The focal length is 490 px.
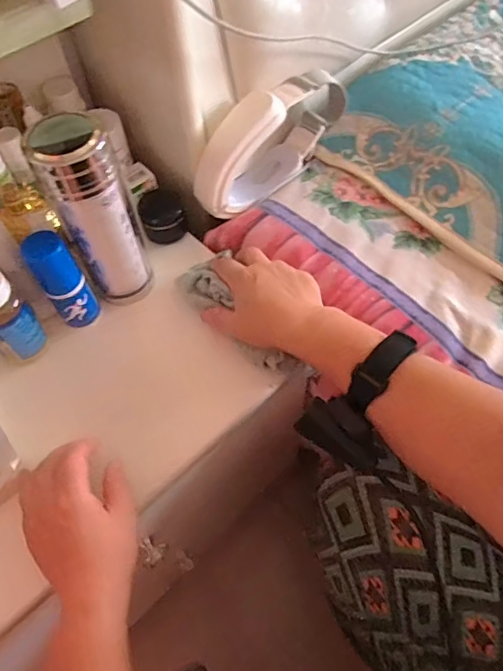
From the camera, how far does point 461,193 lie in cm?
51.8

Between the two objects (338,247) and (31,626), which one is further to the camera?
(338,247)

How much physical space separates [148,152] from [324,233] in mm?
242

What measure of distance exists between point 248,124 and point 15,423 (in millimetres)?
372

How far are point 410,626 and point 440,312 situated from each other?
0.956 feet

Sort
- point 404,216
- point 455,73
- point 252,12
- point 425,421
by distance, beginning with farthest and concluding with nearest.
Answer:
1. point 455,73
2. point 404,216
3. point 252,12
4. point 425,421

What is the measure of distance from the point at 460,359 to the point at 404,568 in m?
0.199

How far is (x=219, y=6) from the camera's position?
455 millimetres

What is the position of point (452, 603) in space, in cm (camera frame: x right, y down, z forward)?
(18.0, 24.0, 43.9)

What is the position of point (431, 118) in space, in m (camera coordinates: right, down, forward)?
(0.197, -0.237, 0.536)

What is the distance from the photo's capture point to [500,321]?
46.6cm

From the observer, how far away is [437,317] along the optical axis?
46.4cm

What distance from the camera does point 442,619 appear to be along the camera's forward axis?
0.440m

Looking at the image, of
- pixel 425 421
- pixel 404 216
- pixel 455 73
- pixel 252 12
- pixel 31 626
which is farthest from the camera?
pixel 455 73

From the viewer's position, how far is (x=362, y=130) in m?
0.573

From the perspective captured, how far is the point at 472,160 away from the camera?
0.521m

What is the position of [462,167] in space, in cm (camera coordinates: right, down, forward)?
(22.6, -18.0, 52.4)

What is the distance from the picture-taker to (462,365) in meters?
0.446

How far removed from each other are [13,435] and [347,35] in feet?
1.824

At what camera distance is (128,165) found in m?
0.540

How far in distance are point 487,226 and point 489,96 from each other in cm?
17.9

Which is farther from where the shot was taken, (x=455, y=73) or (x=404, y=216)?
(x=455, y=73)

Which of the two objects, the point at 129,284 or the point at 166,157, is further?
the point at 166,157
